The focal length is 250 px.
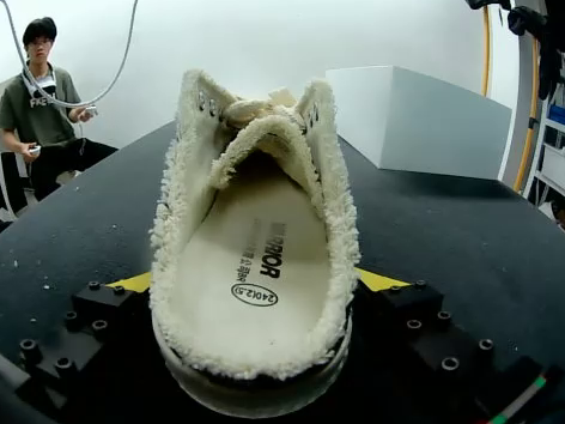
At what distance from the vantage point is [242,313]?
7.7 centimetres

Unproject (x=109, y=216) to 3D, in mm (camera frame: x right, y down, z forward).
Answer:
(-138, 7, 168)

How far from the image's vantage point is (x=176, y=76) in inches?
50.13

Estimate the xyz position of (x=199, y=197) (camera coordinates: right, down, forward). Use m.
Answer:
(-0.038, -0.007, 0.112)

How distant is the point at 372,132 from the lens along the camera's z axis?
340mm

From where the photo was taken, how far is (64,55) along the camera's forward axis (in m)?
1.040

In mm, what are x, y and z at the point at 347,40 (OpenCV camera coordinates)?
(417, -1002, 1212)

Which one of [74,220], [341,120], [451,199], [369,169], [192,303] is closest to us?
[192,303]

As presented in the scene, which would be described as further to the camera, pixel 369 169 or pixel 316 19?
pixel 316 19

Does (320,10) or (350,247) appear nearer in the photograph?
(350,247)

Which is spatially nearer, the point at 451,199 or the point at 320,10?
the point at 451,199

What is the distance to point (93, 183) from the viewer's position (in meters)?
0.213

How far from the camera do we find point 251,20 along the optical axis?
45.26 inches

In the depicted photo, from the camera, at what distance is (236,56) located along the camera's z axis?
1.254 m

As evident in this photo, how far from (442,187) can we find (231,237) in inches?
11.74

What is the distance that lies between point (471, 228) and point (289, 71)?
4.592ft

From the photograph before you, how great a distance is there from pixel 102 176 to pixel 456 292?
1.129 feet

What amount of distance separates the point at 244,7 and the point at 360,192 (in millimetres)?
1469

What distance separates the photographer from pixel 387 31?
1.172 meters

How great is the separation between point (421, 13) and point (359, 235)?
182.1 centimetres

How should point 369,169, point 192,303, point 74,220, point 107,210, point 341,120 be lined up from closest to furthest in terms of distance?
point 192,303
point 74,220
point 107,210
point 369,169
point 341,120

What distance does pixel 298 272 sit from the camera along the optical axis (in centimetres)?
10.0

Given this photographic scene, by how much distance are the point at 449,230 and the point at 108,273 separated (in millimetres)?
263
